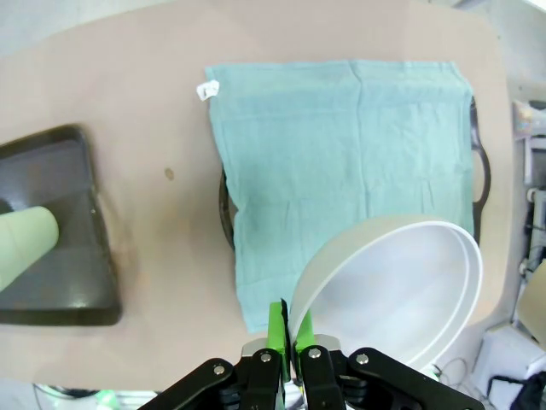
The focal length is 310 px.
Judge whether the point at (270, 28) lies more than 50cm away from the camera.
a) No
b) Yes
a) No
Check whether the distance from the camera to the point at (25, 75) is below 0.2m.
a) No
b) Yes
a) No
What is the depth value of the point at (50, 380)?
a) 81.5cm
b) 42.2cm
b) 42.2cm
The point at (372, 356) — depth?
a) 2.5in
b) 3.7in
b) 3.7in
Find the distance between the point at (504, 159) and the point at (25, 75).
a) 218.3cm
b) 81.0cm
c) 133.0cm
b) 81.0cm
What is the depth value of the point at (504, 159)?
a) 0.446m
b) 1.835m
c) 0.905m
a) 0.446m
